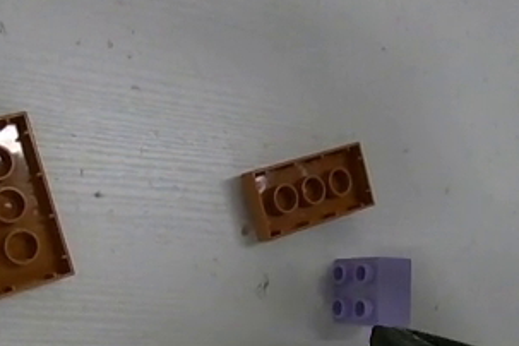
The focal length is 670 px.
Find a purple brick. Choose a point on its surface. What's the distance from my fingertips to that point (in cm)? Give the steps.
Where the fingertips would meet: pixel (165, 341), depth ≈ 14.9 cm
Purple brick: pixel (370, 288), depth ≈ 30.2 cm
Forward = object depth - fingertip depth = 30.2 - 14.9 = 15.3 cm
Right of the fingertips ≈ 8.7 cm
Down from the fingertips ≈ -0.7 cm
Straight-line distance = √(forward² + right² + down²) = √(15.3² + 8.7² + (-0.7)²) = 17.6 cm
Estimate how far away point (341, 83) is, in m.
0.330
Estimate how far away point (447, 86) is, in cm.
36.3
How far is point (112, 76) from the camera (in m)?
0.276
